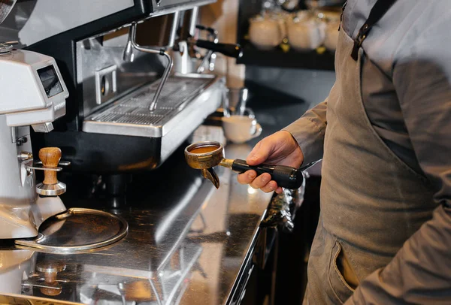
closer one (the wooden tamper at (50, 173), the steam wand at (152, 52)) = The wooden tamper.
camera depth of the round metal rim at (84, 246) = 1.48 metres.
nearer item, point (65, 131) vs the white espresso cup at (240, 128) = Point (65, 131).
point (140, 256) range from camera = 1.48 metres.
